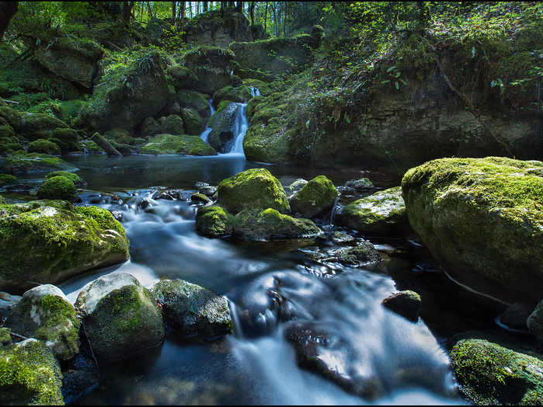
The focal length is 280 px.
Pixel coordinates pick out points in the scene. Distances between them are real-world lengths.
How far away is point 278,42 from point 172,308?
1075 inches

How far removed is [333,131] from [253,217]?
648 centimetres

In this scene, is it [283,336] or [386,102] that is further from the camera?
[386,102]

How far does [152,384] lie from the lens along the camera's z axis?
7.69ft

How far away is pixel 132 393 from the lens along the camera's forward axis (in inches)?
88.2

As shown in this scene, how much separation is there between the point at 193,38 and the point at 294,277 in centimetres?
3586

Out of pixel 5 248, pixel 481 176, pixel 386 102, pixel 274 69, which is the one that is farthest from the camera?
pixel 274 69

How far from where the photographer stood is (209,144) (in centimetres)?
1909

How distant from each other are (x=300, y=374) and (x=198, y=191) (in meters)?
6.14

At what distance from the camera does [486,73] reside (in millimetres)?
7832

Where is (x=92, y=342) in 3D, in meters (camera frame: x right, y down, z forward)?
(-1.62, 1.25, 2.49)

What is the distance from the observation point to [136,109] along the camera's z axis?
18678 millimetres

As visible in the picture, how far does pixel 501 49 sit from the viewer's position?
7497 mm

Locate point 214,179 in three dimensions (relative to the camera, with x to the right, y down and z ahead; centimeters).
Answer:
(-208, -88, 1021)

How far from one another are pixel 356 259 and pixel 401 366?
1.95 m

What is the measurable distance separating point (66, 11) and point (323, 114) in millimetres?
16959

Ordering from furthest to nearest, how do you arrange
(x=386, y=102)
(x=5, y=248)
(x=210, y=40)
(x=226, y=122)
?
(x=210, y=40), (x=226, y=122), (x=386, y=102), (x=5, y=248)

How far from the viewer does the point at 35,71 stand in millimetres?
19702

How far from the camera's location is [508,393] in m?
2.24

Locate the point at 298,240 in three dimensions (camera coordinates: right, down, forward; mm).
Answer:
(508, 710, 5466)

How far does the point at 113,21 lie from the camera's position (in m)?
25.2

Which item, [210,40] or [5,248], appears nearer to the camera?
[5,248]

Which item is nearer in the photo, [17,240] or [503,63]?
[17,240]
